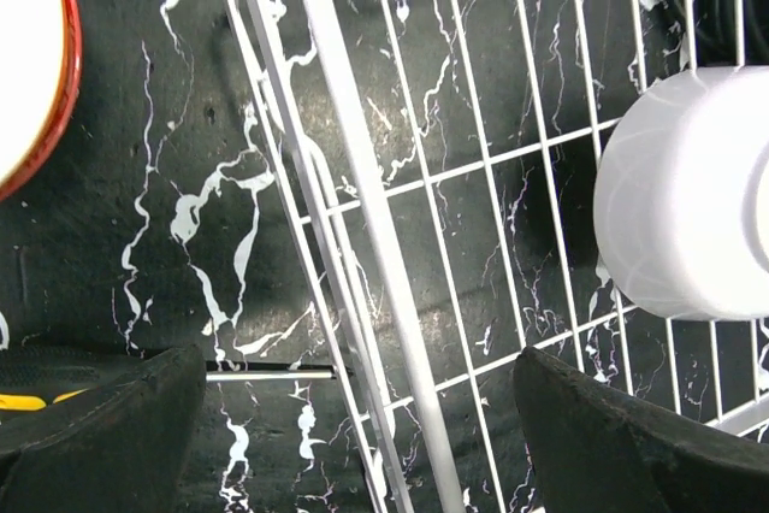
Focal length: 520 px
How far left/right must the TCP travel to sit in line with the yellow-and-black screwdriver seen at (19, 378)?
Left: 129 mm
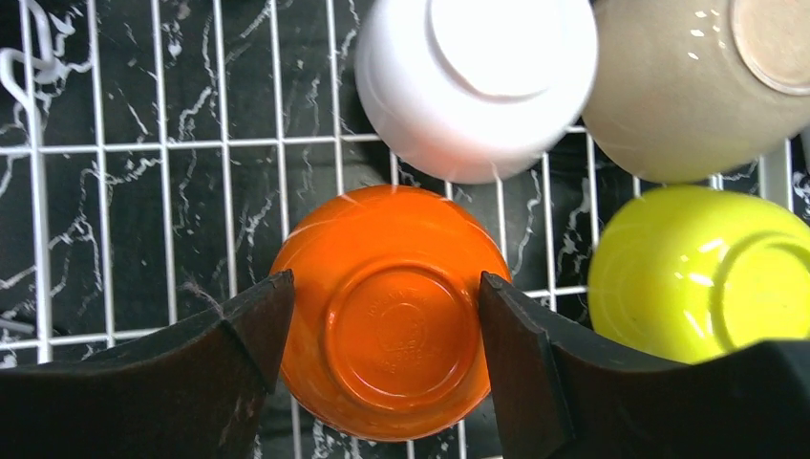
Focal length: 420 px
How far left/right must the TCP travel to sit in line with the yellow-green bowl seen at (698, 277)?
Right: 131 mm
